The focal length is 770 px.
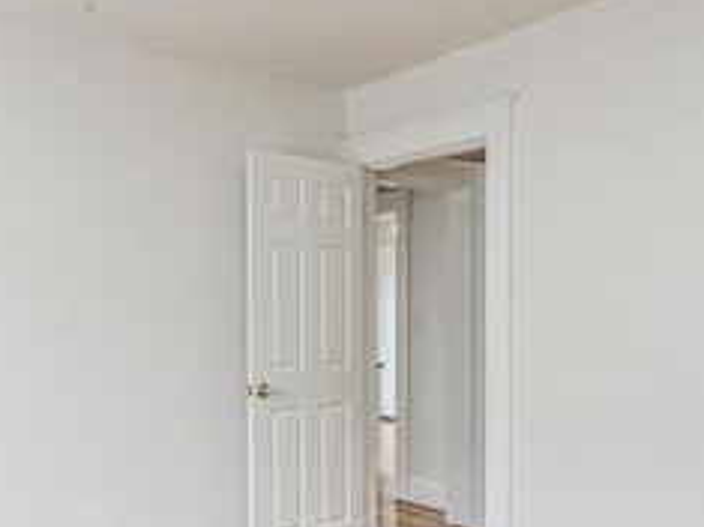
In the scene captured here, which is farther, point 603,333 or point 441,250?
point 441,250

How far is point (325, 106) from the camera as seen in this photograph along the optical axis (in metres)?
4.17

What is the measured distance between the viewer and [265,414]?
140 inches

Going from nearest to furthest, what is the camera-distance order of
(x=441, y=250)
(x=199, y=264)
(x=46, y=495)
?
(x=46, y=495) < (x=199, y=264) < (x=441, y=250)

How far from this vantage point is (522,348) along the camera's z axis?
3386 mm

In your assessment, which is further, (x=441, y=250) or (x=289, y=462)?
(x=441, y=250)

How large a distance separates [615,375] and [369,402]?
4.46 ft

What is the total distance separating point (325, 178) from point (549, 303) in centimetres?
125

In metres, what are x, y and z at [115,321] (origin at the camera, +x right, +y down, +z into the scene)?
(-1.05, 0.26, 3.22)

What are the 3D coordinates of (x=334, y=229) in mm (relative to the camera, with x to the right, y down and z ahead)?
(-130, -157, 3966)

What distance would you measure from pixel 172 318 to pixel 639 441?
191 centimetres

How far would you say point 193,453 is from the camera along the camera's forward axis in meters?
3.47

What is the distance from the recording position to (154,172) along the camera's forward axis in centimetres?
342

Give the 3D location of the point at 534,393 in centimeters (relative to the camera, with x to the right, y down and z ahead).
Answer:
(69, 55, 333)

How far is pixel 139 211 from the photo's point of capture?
3353 millimetres

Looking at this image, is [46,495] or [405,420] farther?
[405,420]

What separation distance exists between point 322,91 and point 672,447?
233cm

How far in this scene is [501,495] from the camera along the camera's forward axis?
11.0 ft

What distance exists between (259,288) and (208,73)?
3.43 feet

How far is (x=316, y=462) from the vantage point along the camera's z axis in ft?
12.3

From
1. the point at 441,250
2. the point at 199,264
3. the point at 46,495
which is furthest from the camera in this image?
the point at 441,250

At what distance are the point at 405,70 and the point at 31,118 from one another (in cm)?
181

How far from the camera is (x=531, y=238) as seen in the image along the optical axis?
3.39 metres
